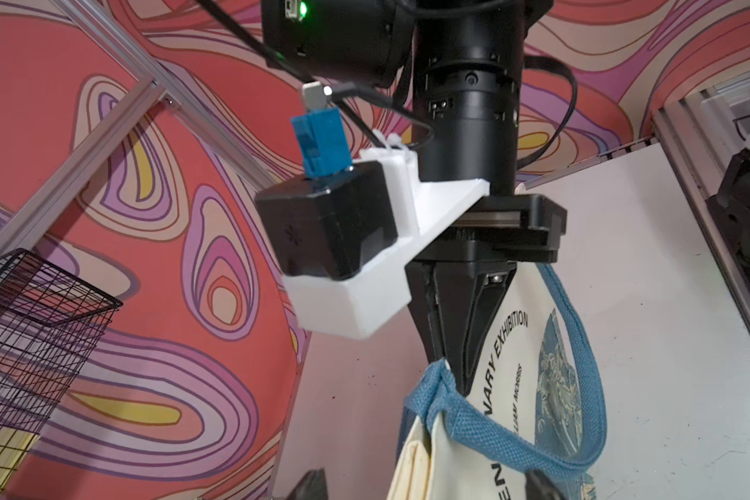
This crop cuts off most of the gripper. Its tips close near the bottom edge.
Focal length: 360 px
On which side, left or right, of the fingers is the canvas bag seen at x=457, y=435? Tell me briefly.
Right, as far as I can tell.

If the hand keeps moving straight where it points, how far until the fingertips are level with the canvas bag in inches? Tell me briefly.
1.9 inches.

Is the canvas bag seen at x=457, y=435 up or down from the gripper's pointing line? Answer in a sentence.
Go down.

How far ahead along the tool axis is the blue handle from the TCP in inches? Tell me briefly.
Estimated 2.1 inches.

